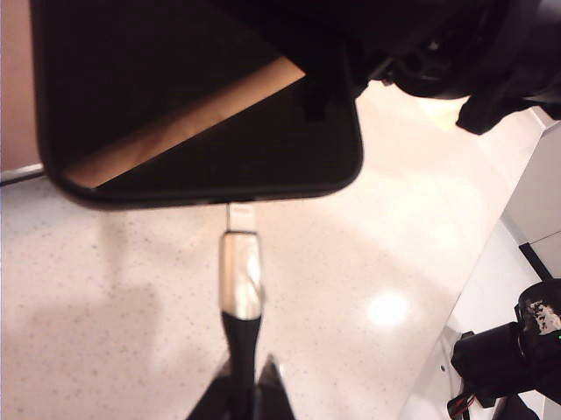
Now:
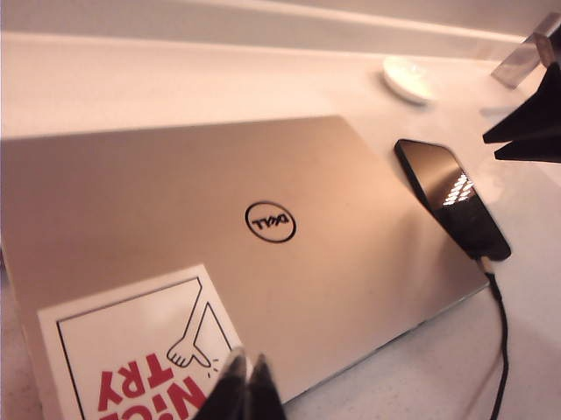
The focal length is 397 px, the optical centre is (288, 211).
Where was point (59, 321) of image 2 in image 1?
out of view
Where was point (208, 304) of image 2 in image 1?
out of view
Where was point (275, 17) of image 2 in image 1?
out of view
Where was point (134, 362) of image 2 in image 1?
out of view
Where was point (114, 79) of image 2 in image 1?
out of view
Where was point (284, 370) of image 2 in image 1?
out of view
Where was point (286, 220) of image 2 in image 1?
out of view
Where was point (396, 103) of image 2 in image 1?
out of view
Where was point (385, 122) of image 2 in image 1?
out of view
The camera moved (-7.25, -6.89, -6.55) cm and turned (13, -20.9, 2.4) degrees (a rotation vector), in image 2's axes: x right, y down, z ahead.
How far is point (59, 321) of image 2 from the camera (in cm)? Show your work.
Match in image 1: out of view, so can't triangulate
Depth ≈ 20.2 cm
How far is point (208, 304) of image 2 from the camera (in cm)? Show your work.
Match in image 1: out of view, so can't triangulate
Depth ≈ 23.6 cm
